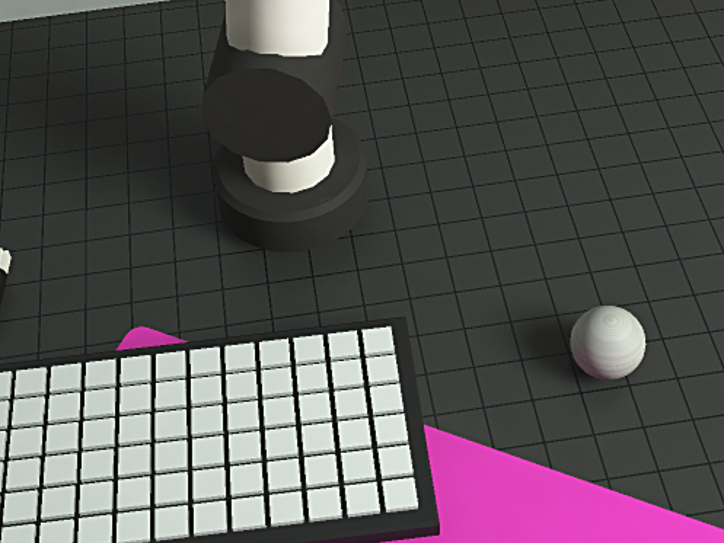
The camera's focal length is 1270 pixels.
Length of the straight line joining pixel (565, 286) and the ball near (608, 342)? [mm]
Answer: 77 millimeters
Length of the straight line joining the keyboard near (104, 465) and pixel (271, 105)? [mm]
Answer: 207 millimeters
Length of the straight line joining pixel (501, 9) and pixel (294, 405)? [mm]
Answer: 364 millimeters
Length of the straight line joining pixel (108, 452) and pixel (356, 518)? [mm]
Answer: 134 millimeters
Which is farther from the spot the photo was taken from, pixel (501, 9) or pixel (294, 405)?
Answer: pixel (501, 9)
The ball near (608, 342) is how far from the camera? [mm]
Answer: 664 millimeters
Which is the more faraway one, pixel (356, 518) or pixel (565, 286)?
Answer: pixel (565, 286)
